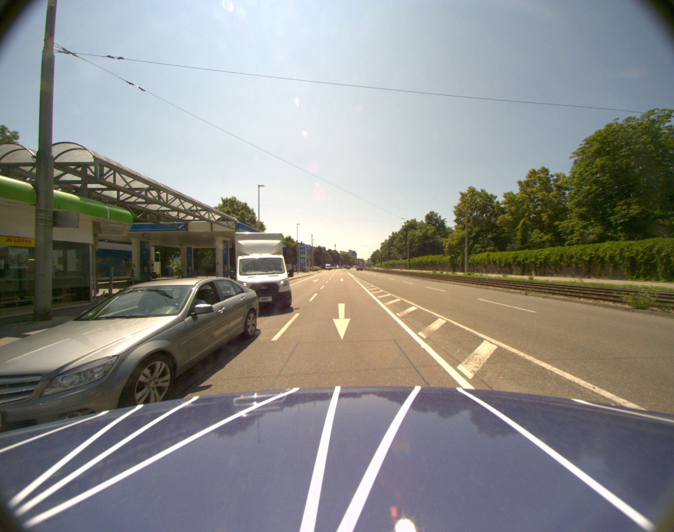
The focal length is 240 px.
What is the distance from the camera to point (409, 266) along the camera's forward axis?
69532mm

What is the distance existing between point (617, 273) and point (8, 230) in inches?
1311

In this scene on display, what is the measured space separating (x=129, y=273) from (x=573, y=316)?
1618 inches

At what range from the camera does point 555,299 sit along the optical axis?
10.4 m

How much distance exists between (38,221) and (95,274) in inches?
283

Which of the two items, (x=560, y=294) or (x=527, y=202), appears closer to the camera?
(x=560, y=294)

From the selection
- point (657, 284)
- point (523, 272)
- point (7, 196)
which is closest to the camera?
point (7, 196)

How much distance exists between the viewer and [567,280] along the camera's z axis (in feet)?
64.2

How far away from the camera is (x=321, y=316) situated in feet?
26.4

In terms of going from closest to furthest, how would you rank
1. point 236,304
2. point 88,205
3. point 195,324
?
point 195,324
point 236,304
point 88,205

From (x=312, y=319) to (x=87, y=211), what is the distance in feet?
28.1

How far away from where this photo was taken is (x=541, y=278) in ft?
75.4

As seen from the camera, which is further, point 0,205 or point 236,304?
point 0,205

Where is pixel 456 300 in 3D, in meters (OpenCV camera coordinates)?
(5.28, 1.44, 10.59)

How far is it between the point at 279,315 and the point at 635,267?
2509 cm

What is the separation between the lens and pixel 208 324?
371cm

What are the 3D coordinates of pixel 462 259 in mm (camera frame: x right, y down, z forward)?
(21106, -1540, 40305)

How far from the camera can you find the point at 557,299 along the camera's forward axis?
34.5 feet

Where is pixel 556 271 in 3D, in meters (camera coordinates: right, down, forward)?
(21.52, 0.30, 23.32)

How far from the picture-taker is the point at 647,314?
23.7 feet

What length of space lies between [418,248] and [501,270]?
35.8 meters

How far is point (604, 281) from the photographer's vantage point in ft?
58.6

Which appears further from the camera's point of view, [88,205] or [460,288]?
[460,288]
